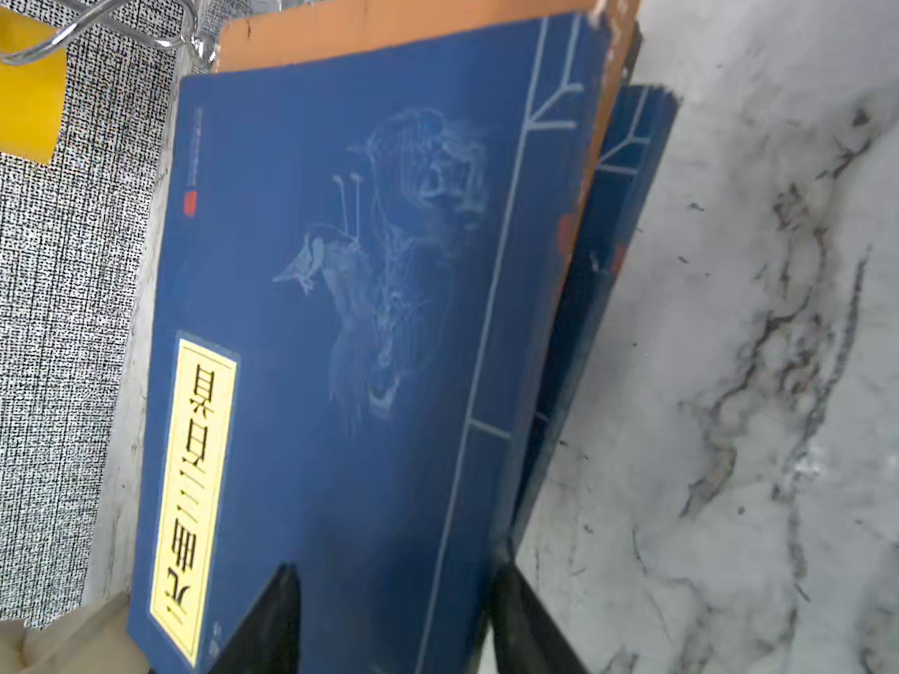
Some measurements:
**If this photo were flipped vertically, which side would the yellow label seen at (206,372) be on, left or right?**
left

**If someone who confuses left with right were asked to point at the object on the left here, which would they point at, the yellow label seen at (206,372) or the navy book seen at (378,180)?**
the navy book

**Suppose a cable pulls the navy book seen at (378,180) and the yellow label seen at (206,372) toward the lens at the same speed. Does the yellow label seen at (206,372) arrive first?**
no

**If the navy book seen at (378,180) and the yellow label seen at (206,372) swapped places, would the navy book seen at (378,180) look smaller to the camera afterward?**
yes

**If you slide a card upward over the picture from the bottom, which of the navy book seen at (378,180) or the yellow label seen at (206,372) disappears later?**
the navy book

